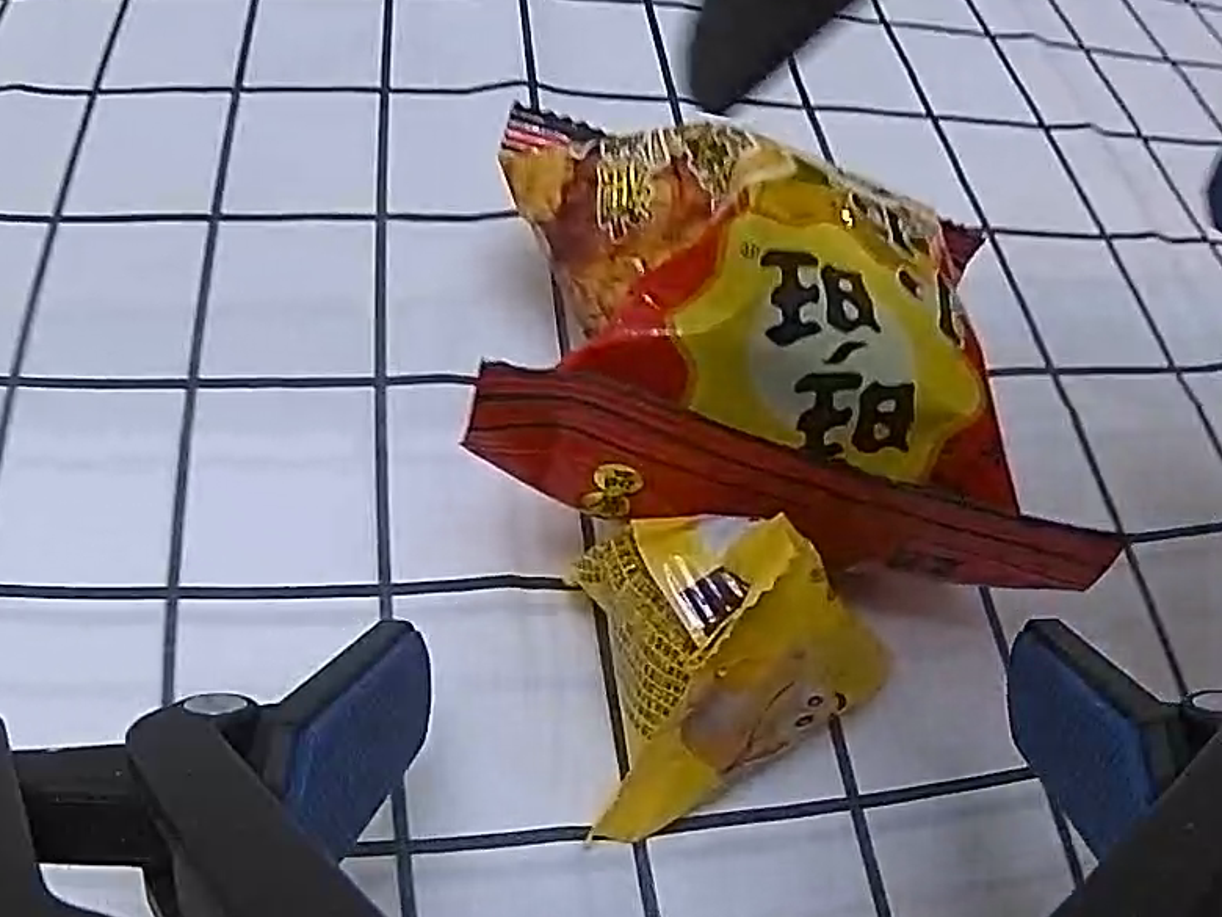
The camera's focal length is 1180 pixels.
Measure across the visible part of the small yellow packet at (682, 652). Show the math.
Actual span ≈ 4.2 cm
Edges: (610, 537), (752, 762)
Span in the image = √((752 - 610)² + (762 - 537)²) = 266 px
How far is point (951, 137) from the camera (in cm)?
32.1
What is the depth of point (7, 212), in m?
0.228
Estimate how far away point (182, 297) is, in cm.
22.6
